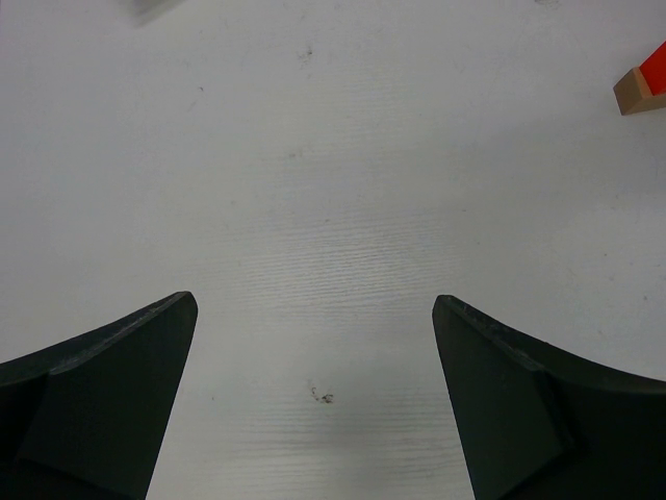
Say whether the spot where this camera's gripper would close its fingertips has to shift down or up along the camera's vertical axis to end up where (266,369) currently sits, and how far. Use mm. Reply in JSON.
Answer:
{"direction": "down", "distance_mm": 65}

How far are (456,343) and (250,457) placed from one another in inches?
8.76

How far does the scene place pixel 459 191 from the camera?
11.97 inches

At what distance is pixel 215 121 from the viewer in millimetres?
334

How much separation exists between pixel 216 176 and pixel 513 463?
11.52 inches

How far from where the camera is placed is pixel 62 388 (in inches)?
3.02

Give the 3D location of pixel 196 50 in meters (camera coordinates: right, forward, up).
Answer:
(-0.114, 0.347, 0.177)

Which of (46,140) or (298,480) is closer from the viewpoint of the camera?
(298,480)

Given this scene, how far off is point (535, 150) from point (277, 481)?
0.306 meters

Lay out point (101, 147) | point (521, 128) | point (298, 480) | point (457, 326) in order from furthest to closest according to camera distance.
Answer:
point (101, 147), point (521, 128), point (298, 480), point (457, 326)

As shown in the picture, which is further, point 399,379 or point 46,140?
point 46,140

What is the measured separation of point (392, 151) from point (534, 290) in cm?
14.5

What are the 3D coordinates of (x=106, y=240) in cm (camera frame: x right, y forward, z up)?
(-17.9, 32.6, 1.3)

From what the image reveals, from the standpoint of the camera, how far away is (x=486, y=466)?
3.98 inches

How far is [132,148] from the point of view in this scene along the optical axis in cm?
33.8

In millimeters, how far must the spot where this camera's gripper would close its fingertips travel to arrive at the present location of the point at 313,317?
153

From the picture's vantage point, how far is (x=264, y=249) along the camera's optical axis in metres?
0.312

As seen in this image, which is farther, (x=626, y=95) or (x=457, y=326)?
(x=626, y=95)

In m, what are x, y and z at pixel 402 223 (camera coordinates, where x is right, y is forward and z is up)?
(0.055, 0.305, 0.025)

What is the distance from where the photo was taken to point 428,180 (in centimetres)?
30.8

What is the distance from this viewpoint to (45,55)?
36.2cm

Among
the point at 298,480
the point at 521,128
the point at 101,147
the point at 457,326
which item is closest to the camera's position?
the point at 457,326

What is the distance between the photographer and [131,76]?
0.349 m

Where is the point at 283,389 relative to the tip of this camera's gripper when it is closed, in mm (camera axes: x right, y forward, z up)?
(-27, 144, -79)

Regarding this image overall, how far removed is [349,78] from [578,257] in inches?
8.69

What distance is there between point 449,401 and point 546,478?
21.8 cm

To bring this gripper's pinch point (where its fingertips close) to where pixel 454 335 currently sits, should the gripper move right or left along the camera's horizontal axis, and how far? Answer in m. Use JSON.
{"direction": "right", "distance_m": 0.045}
